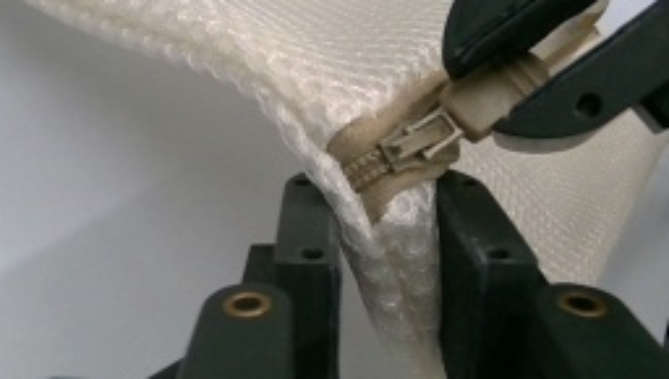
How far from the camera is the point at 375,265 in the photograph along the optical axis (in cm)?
8.7

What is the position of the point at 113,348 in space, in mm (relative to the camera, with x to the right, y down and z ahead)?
(-43, 31, 111)

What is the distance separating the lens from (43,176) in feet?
0.407

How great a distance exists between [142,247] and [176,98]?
0.047m

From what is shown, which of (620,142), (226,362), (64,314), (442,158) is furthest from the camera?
(620,142)

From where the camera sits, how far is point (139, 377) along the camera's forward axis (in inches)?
4.34

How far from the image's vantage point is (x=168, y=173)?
13.8cm

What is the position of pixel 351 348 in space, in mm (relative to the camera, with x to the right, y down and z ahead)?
(4, 36, 128)

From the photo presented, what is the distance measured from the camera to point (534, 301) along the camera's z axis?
6.8 cm

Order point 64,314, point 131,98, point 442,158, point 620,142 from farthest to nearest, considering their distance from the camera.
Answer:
1. point 620,142
2. point 131,98
3. point 64,314
4. point 442,158

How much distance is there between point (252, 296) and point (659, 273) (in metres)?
0.197

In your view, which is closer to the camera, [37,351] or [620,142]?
[37,351]

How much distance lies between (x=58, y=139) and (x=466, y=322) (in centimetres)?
10.3

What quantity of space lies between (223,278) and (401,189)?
6.1cm

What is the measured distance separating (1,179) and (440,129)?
0.095 meters

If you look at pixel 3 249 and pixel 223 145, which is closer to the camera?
pixel 3 249

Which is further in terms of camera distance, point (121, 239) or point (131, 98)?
point (131, 98)

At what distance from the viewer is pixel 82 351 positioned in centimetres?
10.8

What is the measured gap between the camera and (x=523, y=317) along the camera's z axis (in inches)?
2.81

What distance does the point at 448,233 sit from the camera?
83mm

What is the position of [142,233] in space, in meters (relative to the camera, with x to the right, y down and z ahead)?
(-0.043, 0.010, 0.127)

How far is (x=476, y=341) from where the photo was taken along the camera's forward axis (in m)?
0.073
